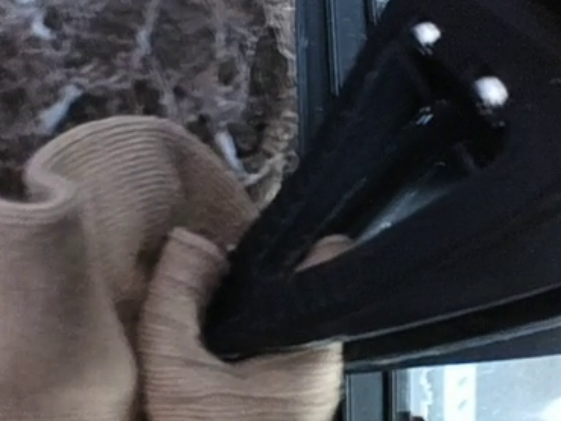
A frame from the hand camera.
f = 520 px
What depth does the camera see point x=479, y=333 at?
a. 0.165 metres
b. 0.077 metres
b. 0.077 metres
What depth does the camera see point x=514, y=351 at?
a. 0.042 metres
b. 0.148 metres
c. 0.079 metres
c. 0.079 metres
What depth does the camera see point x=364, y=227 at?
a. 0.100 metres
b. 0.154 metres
a. 0.100 metres
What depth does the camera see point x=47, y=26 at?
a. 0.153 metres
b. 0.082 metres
b. 0.082 metres
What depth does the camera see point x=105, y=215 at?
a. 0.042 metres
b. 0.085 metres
b. 0.085 metres
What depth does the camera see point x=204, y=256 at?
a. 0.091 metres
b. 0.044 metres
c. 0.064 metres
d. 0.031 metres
a. 0.091 metres
